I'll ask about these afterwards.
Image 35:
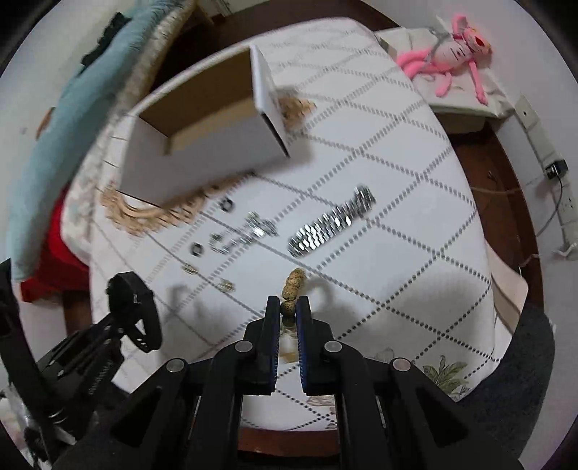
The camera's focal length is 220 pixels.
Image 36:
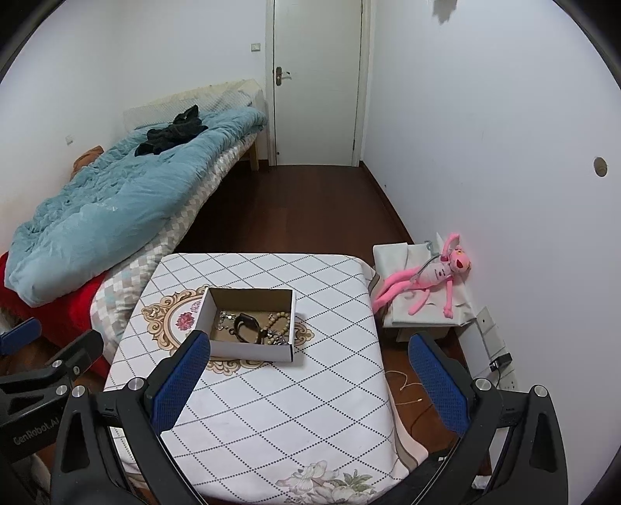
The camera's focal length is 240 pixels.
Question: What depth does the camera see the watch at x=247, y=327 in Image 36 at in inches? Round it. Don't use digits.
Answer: Nineteen inches

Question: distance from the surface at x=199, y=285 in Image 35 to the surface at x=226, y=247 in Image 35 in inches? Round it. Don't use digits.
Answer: Two inches

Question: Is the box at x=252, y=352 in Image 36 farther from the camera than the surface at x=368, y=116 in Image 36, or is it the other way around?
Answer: The surface at x=368, y=116 in Image 36

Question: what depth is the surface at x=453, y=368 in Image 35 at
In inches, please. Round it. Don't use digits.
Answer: Five inches

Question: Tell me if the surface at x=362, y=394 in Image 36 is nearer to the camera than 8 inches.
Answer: No

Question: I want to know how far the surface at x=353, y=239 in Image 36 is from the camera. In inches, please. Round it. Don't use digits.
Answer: Fifty-seven inches

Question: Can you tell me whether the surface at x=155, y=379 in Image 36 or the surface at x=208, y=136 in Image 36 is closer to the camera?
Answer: The surface at x=155, y=379 in Image 36

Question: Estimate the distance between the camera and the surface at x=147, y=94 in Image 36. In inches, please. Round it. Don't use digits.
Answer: Sixty-two inches

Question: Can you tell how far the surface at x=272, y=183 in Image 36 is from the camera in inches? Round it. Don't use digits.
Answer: Eighty inches

